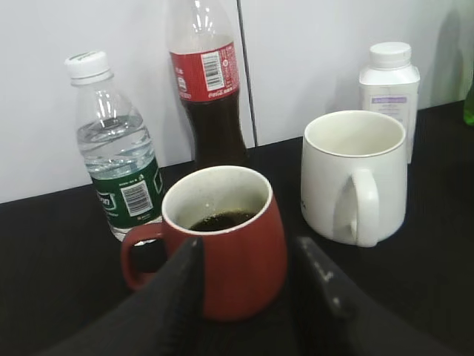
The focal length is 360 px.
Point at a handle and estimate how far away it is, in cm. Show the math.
Position in the image: (364, 231)
Edge pixels: (365, 169), (365, 246)
Span in pixels = 246 - 169 = 77 px
True span ≈ 5.5 cm
Distance = focal length · true span / span in pixels = 360 · 5.5 / 77 = 25.7 cm
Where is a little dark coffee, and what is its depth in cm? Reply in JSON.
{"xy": [229, 219], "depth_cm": 29.3}
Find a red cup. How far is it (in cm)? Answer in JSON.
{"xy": [246, 254], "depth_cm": 23.0}
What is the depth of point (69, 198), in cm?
43.0
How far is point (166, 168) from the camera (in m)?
0.465
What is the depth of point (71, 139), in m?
0.425
